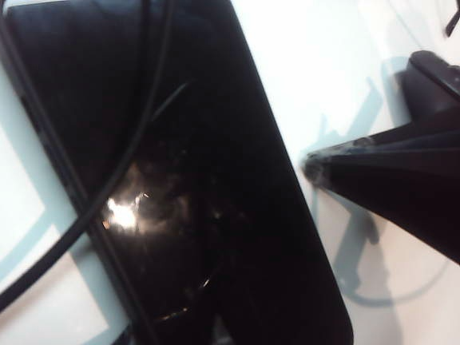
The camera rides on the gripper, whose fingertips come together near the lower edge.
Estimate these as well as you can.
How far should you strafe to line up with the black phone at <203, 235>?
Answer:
Right 0.7 cm
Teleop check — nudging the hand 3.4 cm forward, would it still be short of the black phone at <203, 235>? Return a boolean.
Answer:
False
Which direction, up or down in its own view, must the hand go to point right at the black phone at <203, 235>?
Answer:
Up
